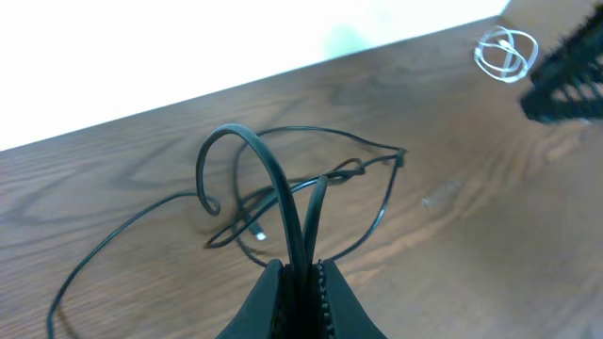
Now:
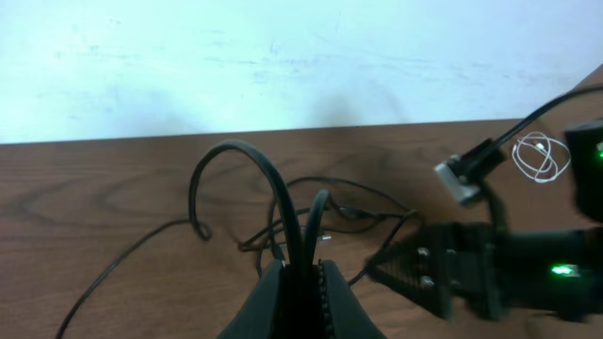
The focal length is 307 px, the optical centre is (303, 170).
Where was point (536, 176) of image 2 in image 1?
[504, 76]
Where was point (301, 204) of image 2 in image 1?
[251, 165]
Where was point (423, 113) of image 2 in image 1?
[371, 35]
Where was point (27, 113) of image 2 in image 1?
out of view
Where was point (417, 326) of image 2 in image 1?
[399, 260]
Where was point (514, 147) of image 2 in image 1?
[477, 50]
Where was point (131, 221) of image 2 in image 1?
[59, 230]
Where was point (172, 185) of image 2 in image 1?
[100, 179]
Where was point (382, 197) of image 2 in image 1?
[341, 136]
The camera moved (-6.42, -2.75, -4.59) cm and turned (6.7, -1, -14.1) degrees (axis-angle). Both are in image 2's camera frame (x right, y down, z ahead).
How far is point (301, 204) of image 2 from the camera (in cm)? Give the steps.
Same point in image 1: (251, 165)
Lens distortion: small
Corrected for the turn = (251, 165) rotated by (-6.7, 1, 14.1) degrees = (255, 189)
Shift in x = 255 - 301 = -46 px
Pixels from centre = 255 - 303 = -48 px
Depth = (focal length · move right - pixels from centre · move ahead) / shift = (307 · (-6.42) - (-48) · (-4.59)) / (-46) = (-1970.94 - 220.32) / (-46) = -2191.26 / (-46) = 47.6 cm
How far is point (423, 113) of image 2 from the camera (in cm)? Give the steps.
Same point in image 1: (371, 35)
Lens distortion: small
Corrected for the turn = (371, 35) rotated by (-6.7, 1, 14.1) degrees = (399, 95)
Shift in x = 399 - 423 = -24 px
Pixels from centre = 399 - 303 = 96 px
Depth = (focal length · move right - pixels from centre · move ahead) / shift = (307 · (-6.42) - 96 · (-4.59)) / (-24) = (-1970.94 - (-440.64)) / (-24) = -1530.3 / (-24) = 63.8 cm
